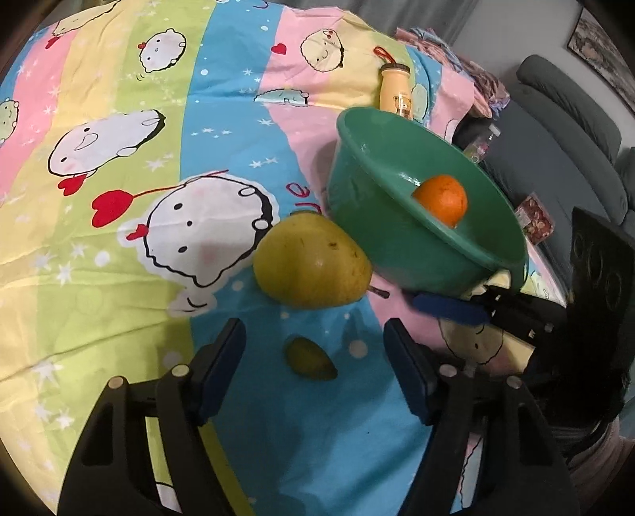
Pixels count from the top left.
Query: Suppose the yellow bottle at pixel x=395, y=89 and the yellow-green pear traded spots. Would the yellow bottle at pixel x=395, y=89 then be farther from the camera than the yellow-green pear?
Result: No.
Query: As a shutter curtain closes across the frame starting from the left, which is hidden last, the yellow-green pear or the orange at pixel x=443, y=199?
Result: The orange.
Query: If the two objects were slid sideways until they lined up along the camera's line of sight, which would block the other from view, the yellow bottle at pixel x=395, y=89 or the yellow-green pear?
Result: The yellow-green pear.
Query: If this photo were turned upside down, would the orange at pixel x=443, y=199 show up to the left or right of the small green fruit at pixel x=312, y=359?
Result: Left.
